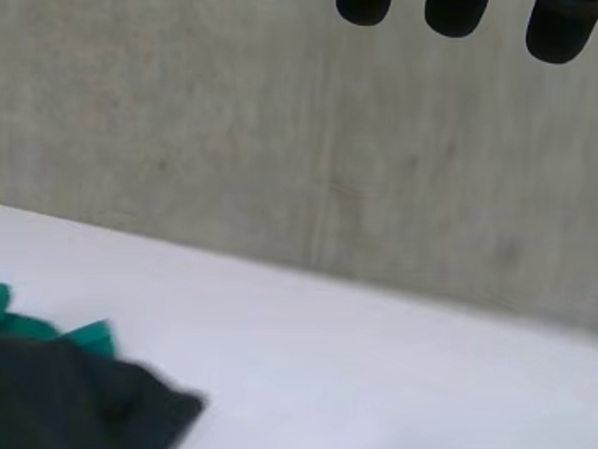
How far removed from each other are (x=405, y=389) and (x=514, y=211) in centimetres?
23.6

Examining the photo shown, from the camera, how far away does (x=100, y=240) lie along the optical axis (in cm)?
85.9

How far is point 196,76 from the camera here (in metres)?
0.792

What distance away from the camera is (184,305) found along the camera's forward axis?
2.297 feet

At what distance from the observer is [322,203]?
0.780 metres

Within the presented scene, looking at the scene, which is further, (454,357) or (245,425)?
(454,357)

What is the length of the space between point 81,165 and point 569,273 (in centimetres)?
60.6

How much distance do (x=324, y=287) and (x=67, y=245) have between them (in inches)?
13.06

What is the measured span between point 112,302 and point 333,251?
260 millimetres

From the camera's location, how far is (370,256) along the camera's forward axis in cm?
77.7

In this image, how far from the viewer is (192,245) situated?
2.816 ft

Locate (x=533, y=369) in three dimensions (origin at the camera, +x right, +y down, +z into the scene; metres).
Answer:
(0.217, 0.135, 0.640)

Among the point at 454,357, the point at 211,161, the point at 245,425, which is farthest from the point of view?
the point at 211,161

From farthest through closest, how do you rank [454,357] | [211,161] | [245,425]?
1. [211,161]
2. [454,357]
3. [245,425]

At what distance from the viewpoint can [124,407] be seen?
1.563 ft

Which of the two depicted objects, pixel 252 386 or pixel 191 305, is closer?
pixel 252 386

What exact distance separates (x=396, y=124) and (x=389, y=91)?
34 mm

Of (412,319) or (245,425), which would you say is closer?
(245,425)

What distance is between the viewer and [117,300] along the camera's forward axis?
2.282 feet

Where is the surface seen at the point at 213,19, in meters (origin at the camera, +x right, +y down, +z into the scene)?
(-0.097, -0.229, 0.763)

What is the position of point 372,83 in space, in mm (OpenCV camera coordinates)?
(75, -147, 722)

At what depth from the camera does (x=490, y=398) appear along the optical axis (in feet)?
1.908

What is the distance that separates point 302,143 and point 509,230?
0.240m
